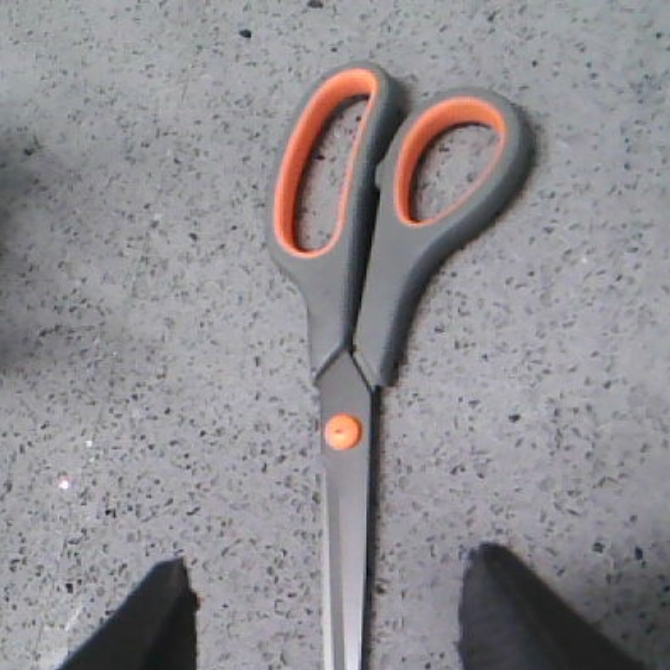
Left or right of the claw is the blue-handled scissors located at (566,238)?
Blue-handled scissors not found.
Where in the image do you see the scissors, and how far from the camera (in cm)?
(368,289), 23.8cm
